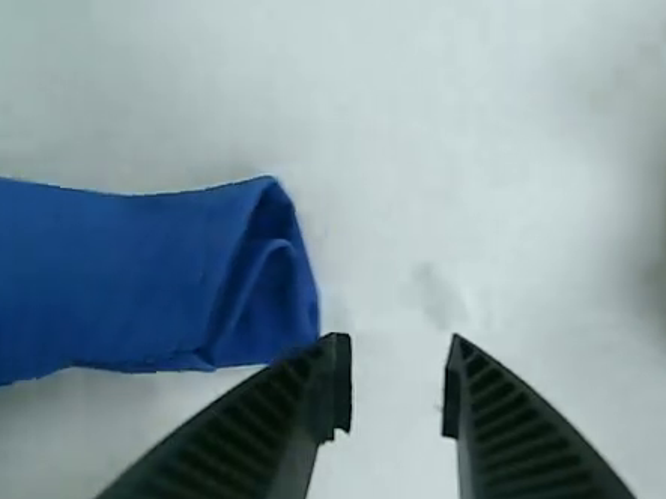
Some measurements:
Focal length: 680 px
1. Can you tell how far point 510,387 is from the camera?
It's about 113 millimeters away.
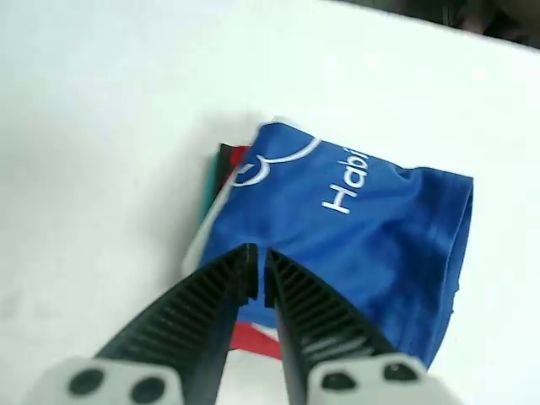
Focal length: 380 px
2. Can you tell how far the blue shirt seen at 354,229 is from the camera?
It's about 258 millimeters away.
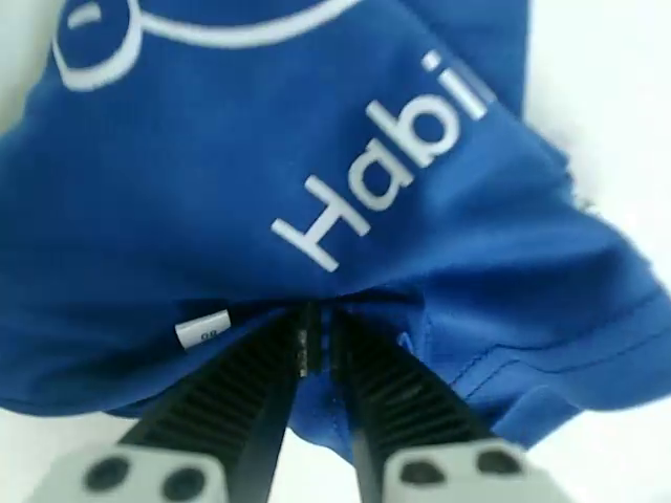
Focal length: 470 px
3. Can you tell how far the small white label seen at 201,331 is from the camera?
It's about 131 millimeters away.
